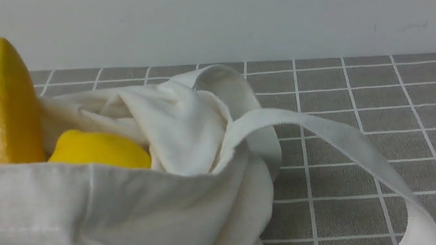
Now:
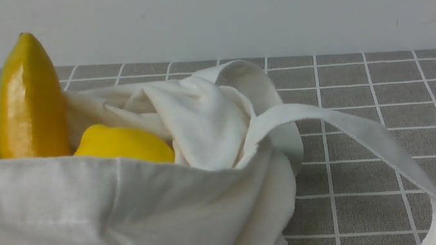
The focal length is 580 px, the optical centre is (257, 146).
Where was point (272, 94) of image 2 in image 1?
[250, 99]
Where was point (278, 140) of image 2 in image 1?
[255, 144]
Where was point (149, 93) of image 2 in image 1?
[125, 98]
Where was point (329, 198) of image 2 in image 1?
[307, 202]
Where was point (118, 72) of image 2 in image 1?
[96, 77]
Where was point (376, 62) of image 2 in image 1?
[355, 66]
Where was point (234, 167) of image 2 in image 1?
[211, 172]
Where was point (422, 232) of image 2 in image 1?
[399, 235]
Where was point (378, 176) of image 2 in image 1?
[356, 180]
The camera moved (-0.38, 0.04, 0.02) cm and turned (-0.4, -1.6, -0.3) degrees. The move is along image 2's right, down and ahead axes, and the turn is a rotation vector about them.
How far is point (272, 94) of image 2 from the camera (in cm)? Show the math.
In image 1: (250, 99)
Lens distortion: small
With the camera's turn undone = (250, 99) rotated by (0.4, 1.6, 0.3) degrees = (266, 95)
Shift in x = 266 − 272 = -6 px, too small to triangulate
Depth ≈ 42.9 cm
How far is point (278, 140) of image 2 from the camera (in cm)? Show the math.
In image 1: (255, 144)
Lens distortion: small
With the camera's turn undone = (255, 144) rotated by (0.4, 1.6, 0.3) degrees = (271, 140)
Shift in x = 271 − 278 = -7 px, too small to triangulate
Depth ≈ 39.4 cm
